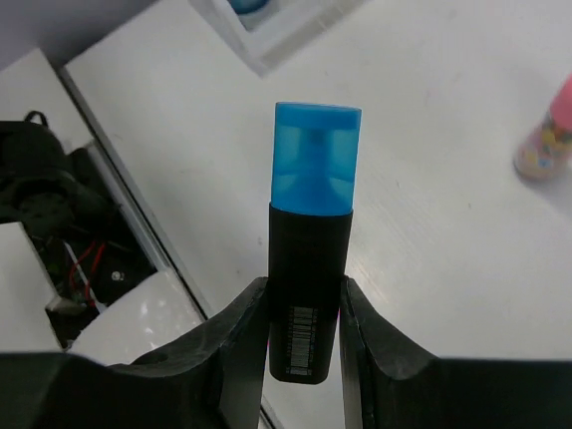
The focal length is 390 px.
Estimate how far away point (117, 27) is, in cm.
58.0
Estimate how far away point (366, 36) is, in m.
0.483
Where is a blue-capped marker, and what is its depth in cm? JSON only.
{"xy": [316, 139], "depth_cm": 11.5}
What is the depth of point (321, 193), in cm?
12.1
